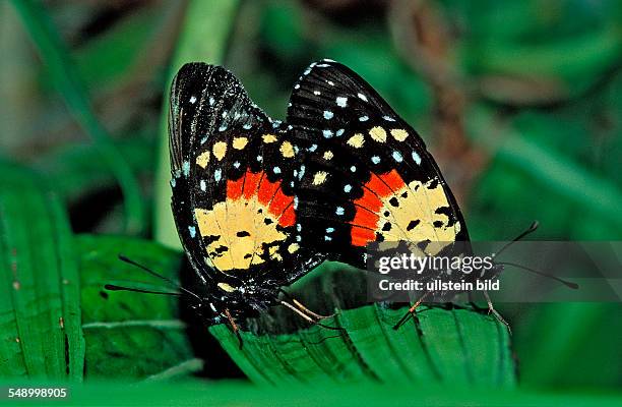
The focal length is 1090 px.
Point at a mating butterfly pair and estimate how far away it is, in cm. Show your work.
Pixel: (295, 184)
Edges: (173, 188), (443, 180)
Size in the image = sqrt((443 - 173)^2 + (188 - 180)^2) = 270 px
Actual size ≈ 3.2 cm
Depth = focal length * actual size / size in the image = 1090 * 3.2 / 270 = 12.9 cm
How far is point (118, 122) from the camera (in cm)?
17.2
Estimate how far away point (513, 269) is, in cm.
13.7
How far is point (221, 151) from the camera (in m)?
0.13
